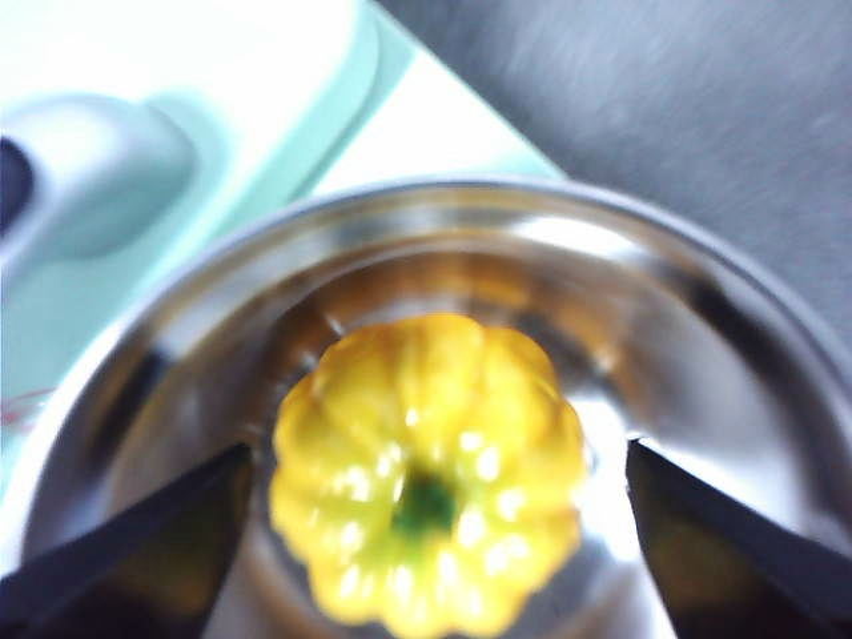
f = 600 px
Find the depth of the yellow-orange pumpkin. Give it in centimeters. -> About 13.0 centimetres.
In the wrist cam, what up/down offset separates the end effector's pointing axis from the yellow-orange pumpkin (centimeters)? -> Down 0.5 centimetres.
Lateral offset, tool tip to the yellow-orange pumpkin (centimeters)? -> Left 0.3 centimetres.
